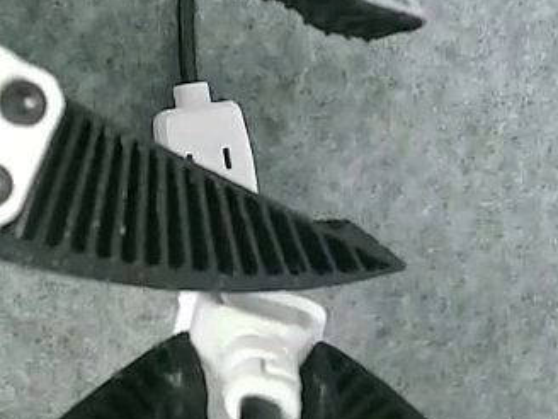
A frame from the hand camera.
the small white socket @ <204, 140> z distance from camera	0.25 metres.
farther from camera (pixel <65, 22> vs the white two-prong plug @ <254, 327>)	Pixel <65, 22>.
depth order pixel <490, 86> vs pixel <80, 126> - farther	Pixel <490, 86>.
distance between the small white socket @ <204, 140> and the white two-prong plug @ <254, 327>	0.14 metres.
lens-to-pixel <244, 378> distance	0.12 metres.
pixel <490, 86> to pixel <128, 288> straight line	0.15 metres.
